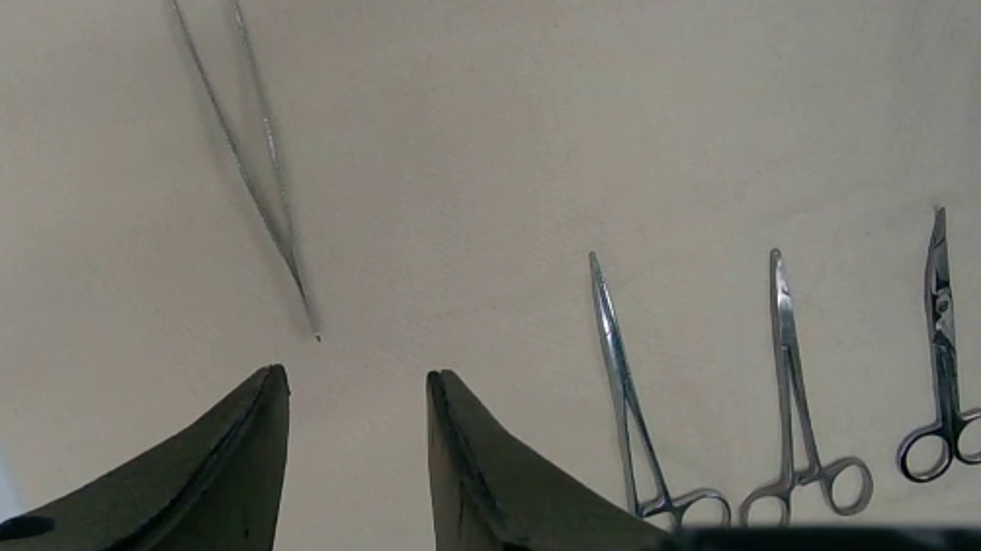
tool tip to the scissors at (950,423), distance please
No need to be exact.
34 centimeters
